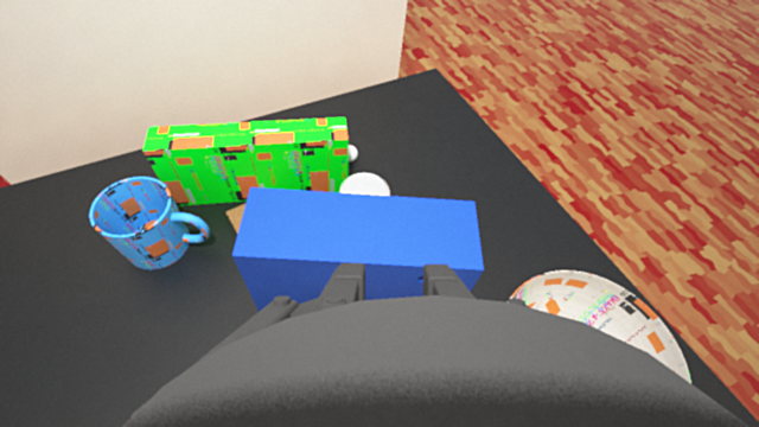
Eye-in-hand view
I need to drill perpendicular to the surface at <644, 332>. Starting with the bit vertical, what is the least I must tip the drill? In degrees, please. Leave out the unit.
73
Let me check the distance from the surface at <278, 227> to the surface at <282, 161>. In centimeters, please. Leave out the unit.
18.6
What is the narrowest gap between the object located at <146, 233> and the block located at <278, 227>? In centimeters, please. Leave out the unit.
8.4
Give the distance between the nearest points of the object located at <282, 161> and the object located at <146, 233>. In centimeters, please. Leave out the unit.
1.7
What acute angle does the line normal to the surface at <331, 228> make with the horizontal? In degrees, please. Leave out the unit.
90
